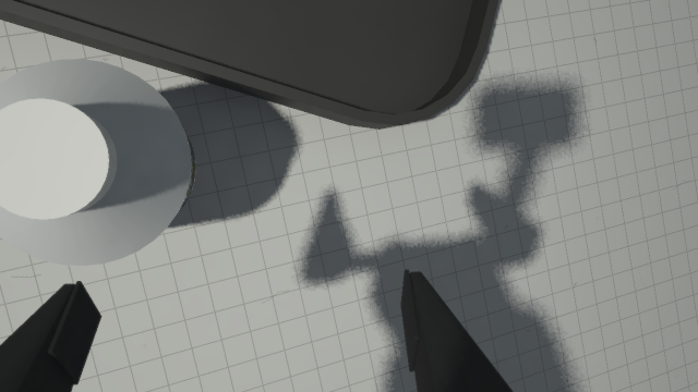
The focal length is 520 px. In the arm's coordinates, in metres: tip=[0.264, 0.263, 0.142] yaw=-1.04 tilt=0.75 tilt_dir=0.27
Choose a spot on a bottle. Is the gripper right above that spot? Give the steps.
Bottle: pixel (85, 161)
Where the gripper would land if lowered straight down: (223, 221)
Error right in the picture ≈ -0.037 m
Error up in the picture ≈ 0.030 m
Picture right, in the arm's axes = (cos(yaw), sin(yaw)) = (cos(-1.04), sin(-1.04)) = (0.506, -0.862)
Picture up, in the arm's axes = (-sin(yaw), cos(yaw)) = (0.862, 0.506)
Move = error right × picture right + error up × picture up = -0.037 × (0.506, -0.862) + 0.030 × (0.862, 0.506) = (0.007, 0.047) m
Target = tip + move = (0.264, 0.263) + (0.007, 0.047) = (0.271, 0.310) m
Length of the move = √(0.007² + 0.047²) = 0.048 m
Lined up (within 0.02 m)? 0.048 ≥ 0.02, so no
